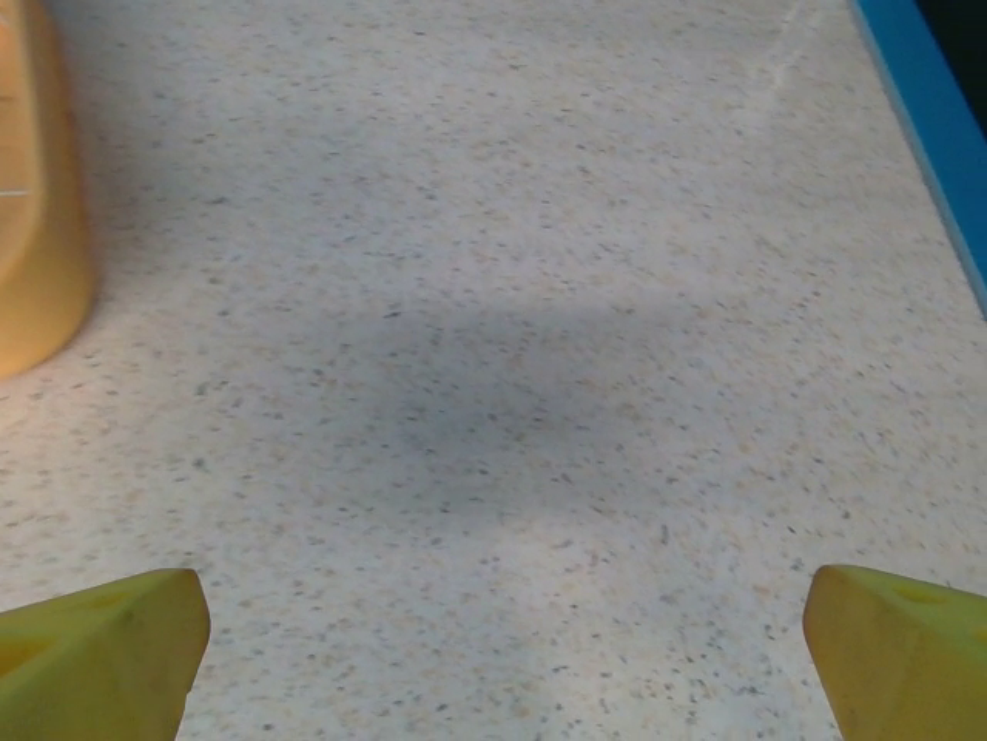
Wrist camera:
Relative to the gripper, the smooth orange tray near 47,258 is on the left.
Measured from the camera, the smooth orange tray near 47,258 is 20.9 cm away.
